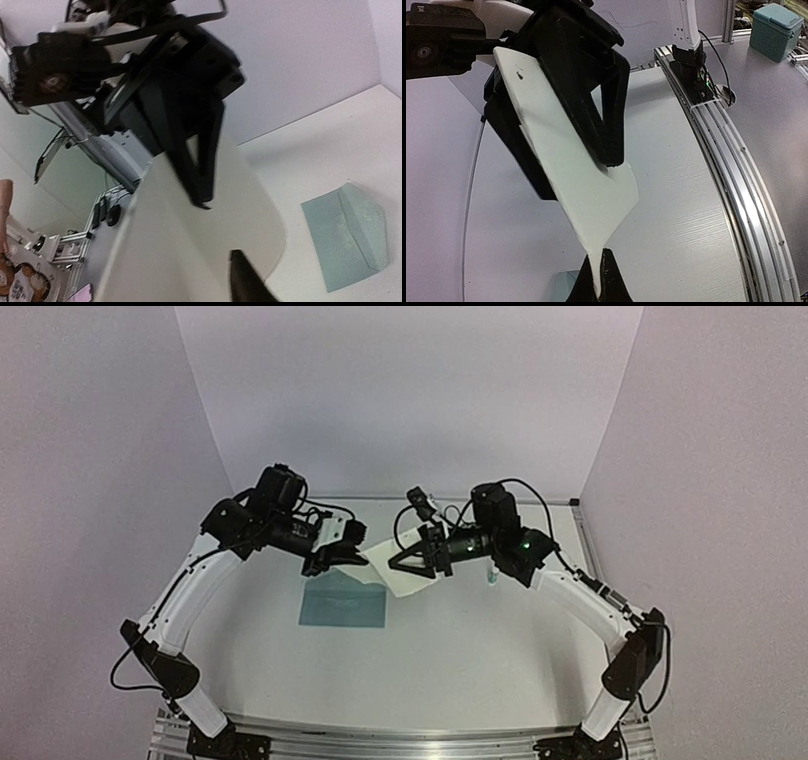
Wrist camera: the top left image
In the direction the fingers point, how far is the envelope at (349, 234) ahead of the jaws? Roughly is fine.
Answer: 17 cm
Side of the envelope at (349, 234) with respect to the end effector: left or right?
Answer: right
